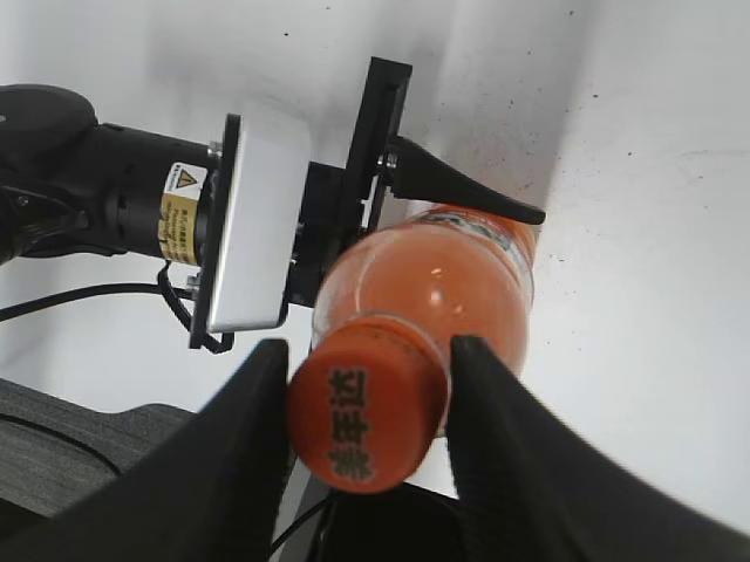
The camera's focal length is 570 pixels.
Am I, at my fingertips, closer than 0.03 meters to the cap at <366, 423>? Write 1 for yes and 0 for no.
1
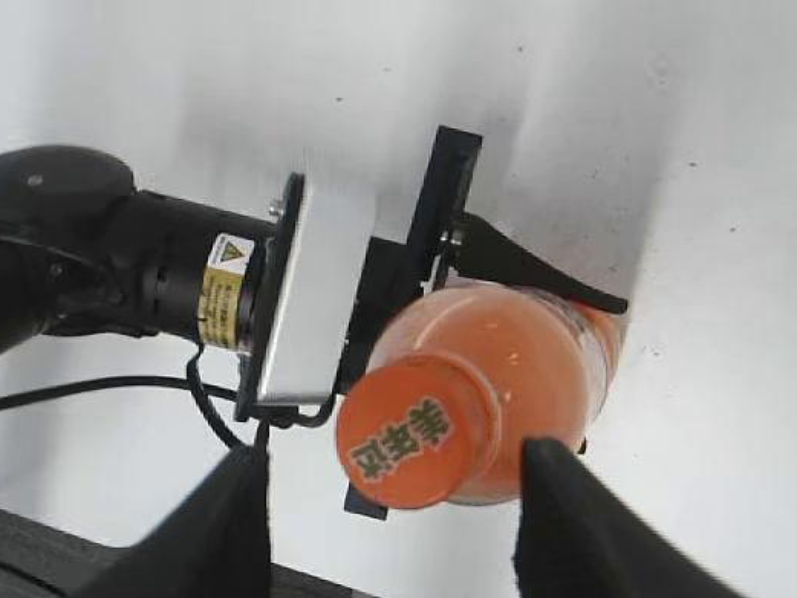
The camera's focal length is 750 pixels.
Am I, at my fingertips, closer than 0.014 meters to the cap at <406, 432>? Write 1 for yes and 0 for no.
0
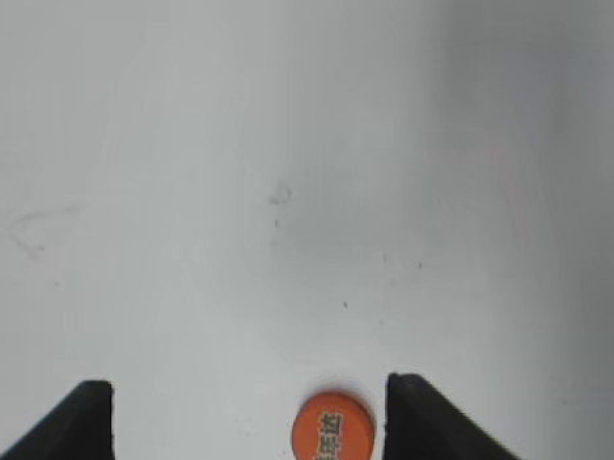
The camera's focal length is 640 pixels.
Am I, at my fingertips, closer than 0.3 meters to the cap at <333, 435>? Write 1 for yes and 0 for no.
1
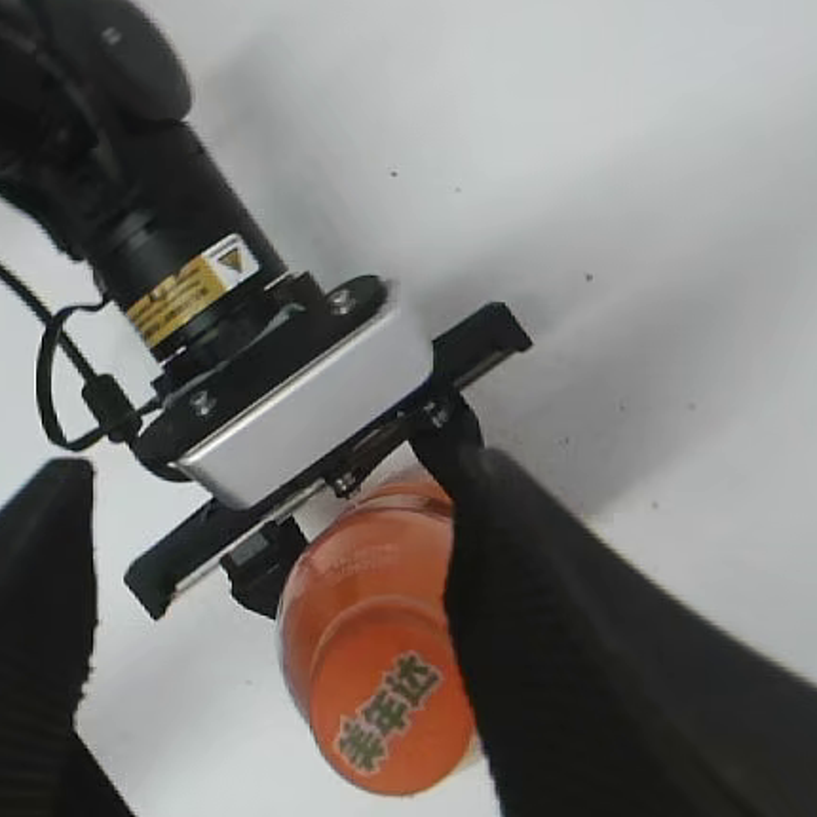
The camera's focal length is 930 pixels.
Am I, at my fingertips, closer than 0.1 meters to the cap at <401, 734>? Write 1 for yes and 0 for no.
1
